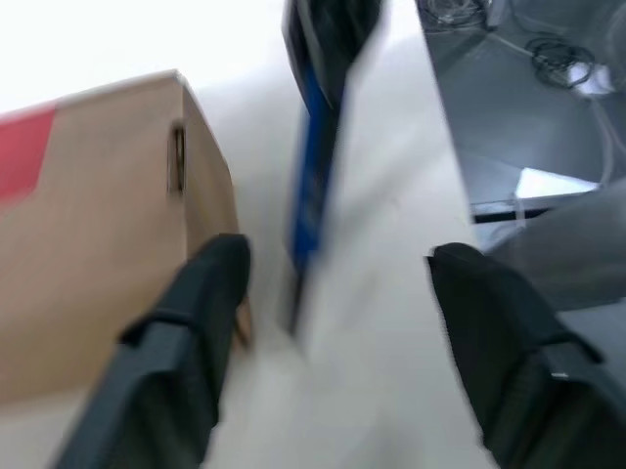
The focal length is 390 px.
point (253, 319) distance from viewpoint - 171 millimetres
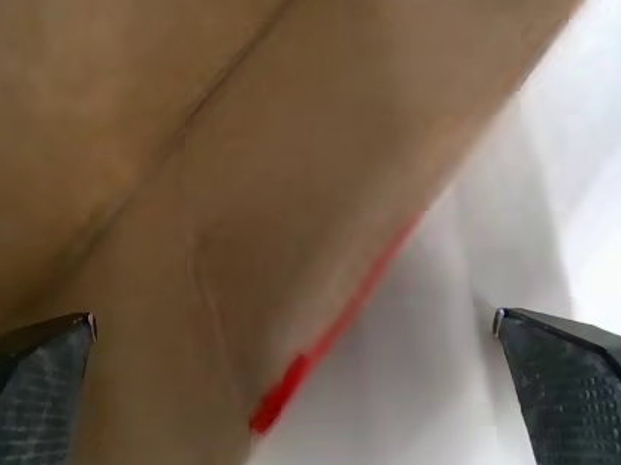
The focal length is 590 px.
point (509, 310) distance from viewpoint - 98 millimetres
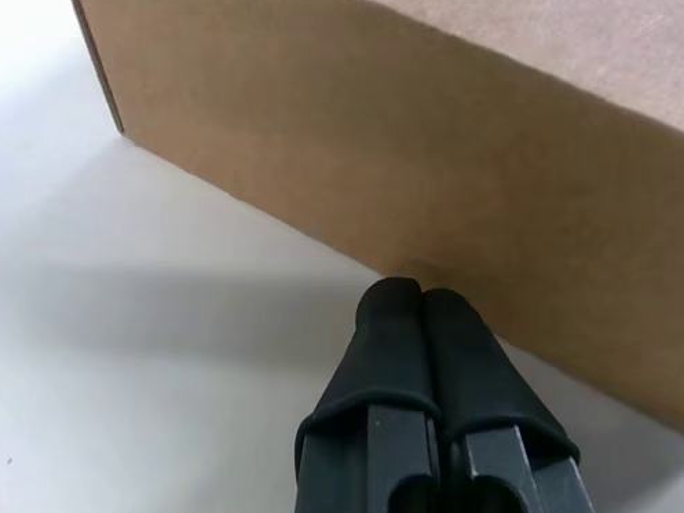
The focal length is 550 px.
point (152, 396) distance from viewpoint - 104 millimetres
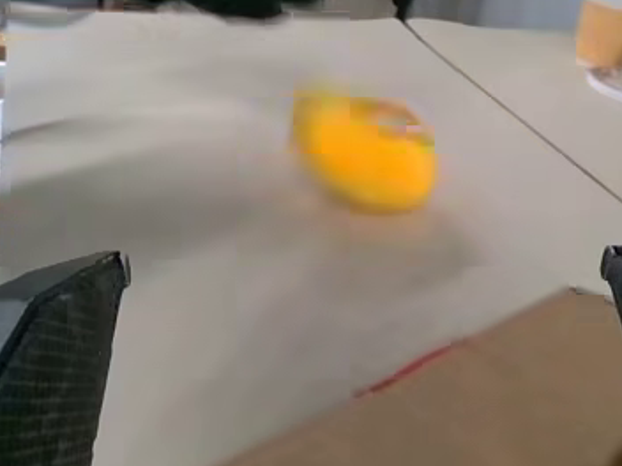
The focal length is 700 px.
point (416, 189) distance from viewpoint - 421 millimetres
